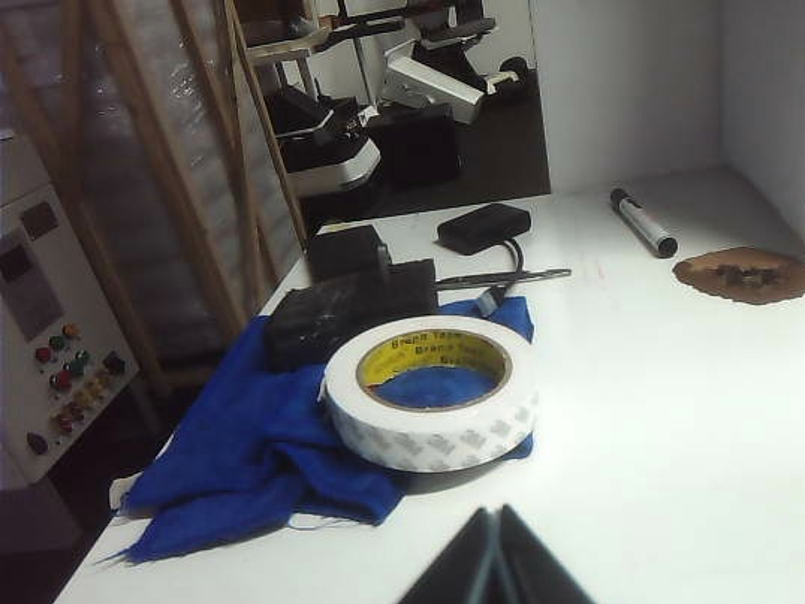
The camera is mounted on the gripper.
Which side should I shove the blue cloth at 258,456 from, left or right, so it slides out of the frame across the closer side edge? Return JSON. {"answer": "right"}
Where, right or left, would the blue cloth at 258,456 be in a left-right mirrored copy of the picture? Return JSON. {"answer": "right"}
